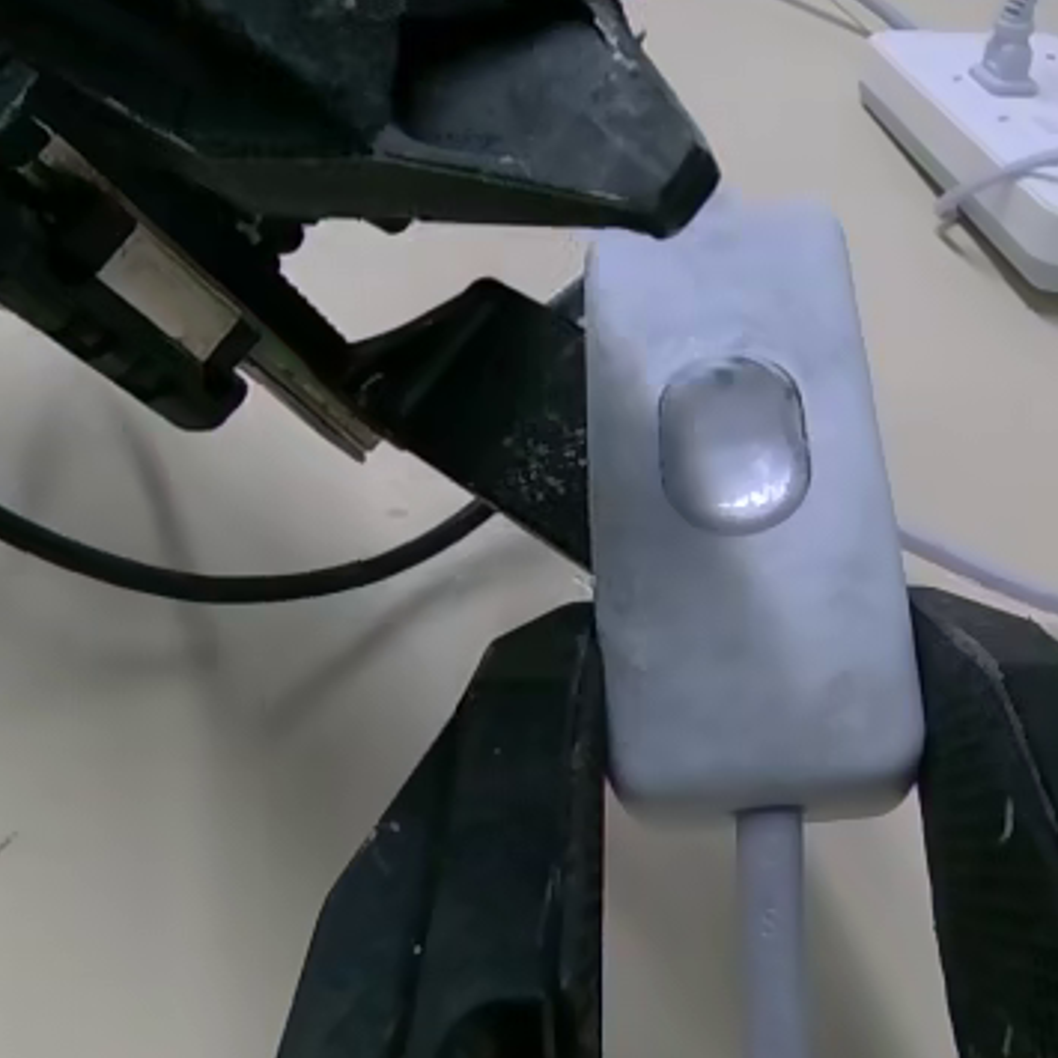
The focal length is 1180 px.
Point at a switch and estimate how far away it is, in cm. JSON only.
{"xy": [737, 514], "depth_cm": 9.4}
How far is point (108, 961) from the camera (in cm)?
19.6
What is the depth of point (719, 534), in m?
0.094
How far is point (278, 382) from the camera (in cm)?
16.4
